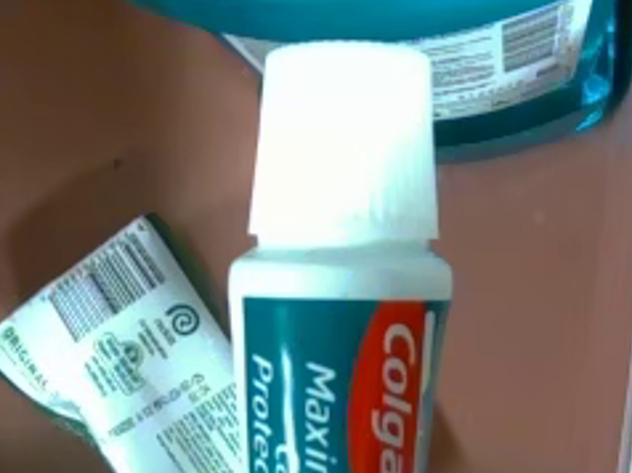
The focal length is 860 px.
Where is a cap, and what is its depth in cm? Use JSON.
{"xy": [343, 174], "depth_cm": 7.3}
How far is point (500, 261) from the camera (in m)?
0.212
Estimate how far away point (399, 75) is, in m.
0.075
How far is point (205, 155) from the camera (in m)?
0.231
